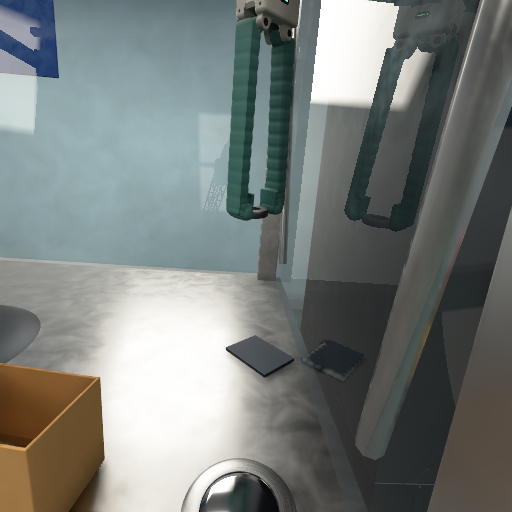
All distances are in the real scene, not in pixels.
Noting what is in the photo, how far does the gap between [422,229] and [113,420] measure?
18.62 inches

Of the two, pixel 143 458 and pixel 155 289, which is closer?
pixel 143 458

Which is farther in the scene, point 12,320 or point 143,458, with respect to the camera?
point 12,320

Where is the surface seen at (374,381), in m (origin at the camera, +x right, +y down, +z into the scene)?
(0.106, 0.112, 0.259)

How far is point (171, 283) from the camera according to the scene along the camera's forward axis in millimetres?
1010

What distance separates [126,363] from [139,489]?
0.259 meters

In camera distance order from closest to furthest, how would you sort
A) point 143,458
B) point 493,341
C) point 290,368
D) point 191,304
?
point 493,341 < point 143,458 < point 290,368 < point 191,304

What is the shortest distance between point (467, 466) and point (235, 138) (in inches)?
17.55

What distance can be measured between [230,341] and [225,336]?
0.025m

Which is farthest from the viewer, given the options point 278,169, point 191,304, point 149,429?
point 191,304

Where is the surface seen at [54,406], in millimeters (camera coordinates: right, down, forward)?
(-243, 182, 349)

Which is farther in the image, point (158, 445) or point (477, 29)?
point (158, 445)

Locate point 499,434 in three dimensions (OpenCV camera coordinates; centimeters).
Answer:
(6.3, 4.6, 7.5)

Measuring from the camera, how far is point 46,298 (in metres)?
0.814

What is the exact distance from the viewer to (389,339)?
0.775 feet

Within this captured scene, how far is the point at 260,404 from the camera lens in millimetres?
479

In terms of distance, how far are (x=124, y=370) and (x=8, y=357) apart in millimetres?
222

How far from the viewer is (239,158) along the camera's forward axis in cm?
44.9

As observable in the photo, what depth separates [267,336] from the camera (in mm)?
701

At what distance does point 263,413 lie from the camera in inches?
18.14

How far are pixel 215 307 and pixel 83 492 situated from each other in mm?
534

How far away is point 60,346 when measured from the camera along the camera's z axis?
59.6 cm

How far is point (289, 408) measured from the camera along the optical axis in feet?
1.560
